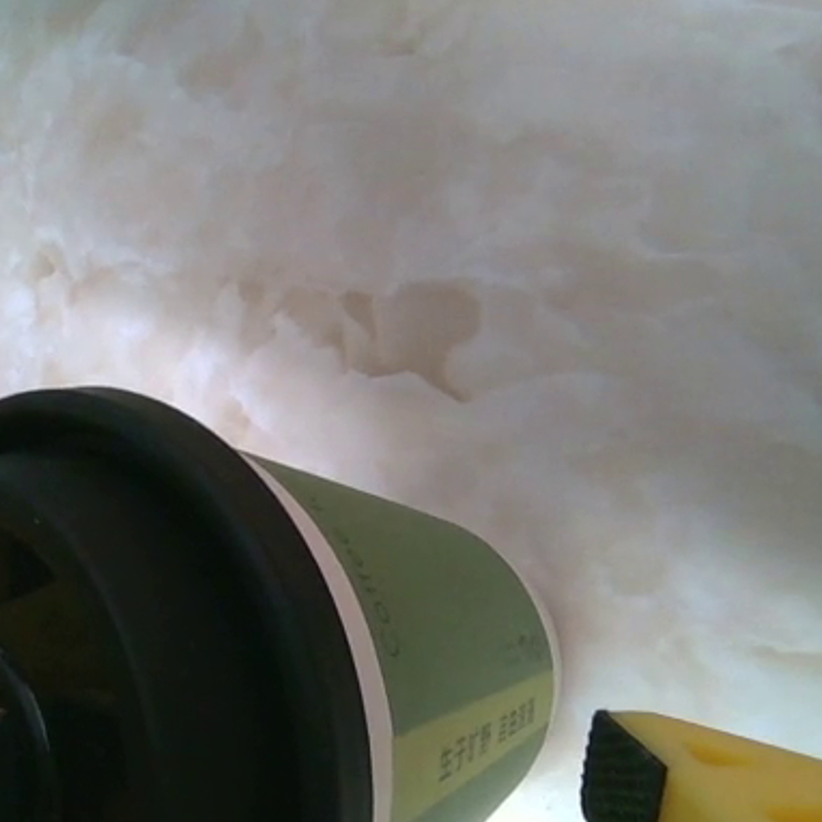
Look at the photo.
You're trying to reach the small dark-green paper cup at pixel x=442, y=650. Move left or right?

I'd say right.

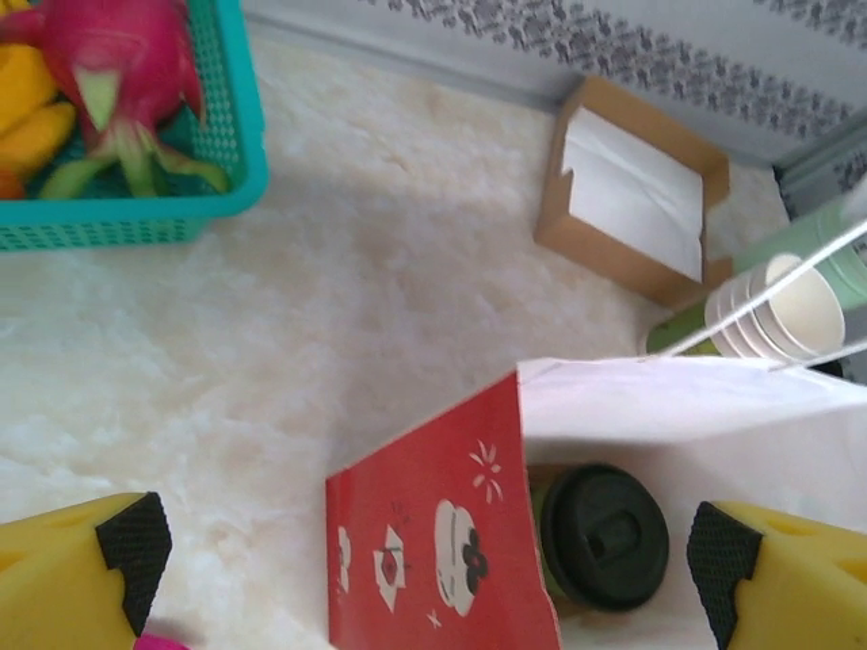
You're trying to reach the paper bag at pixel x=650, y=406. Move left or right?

I'd say right.

